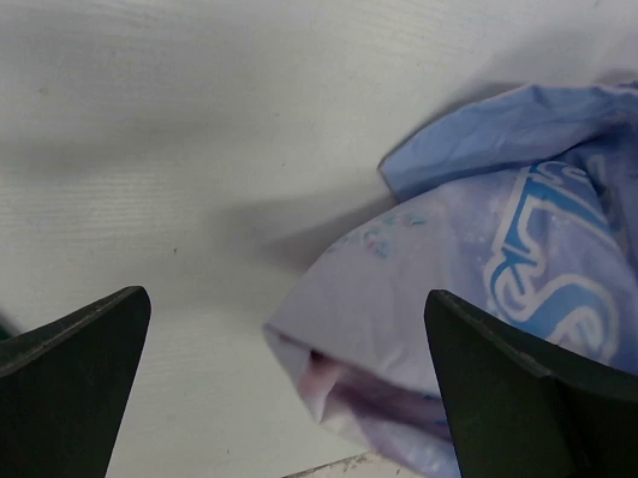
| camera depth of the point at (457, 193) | 271 millimetres |
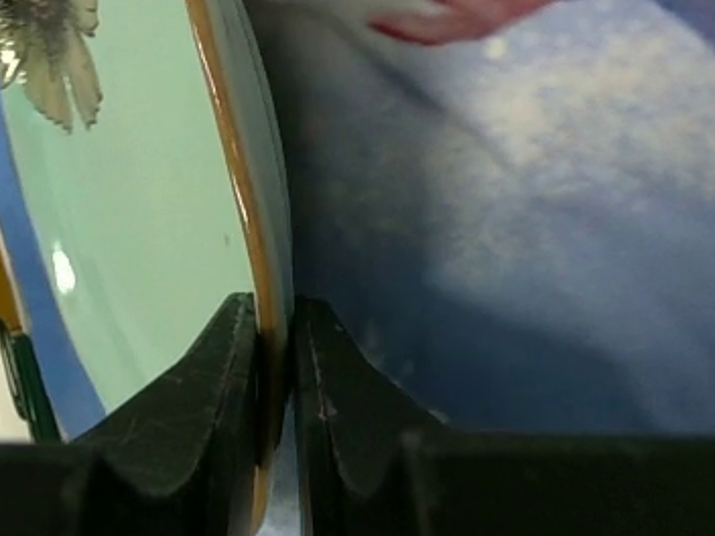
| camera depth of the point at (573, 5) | 102 millimetres |
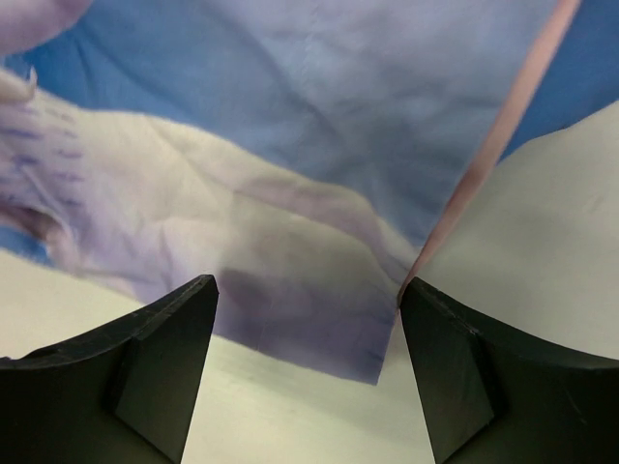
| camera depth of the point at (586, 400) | 50 millimetres |
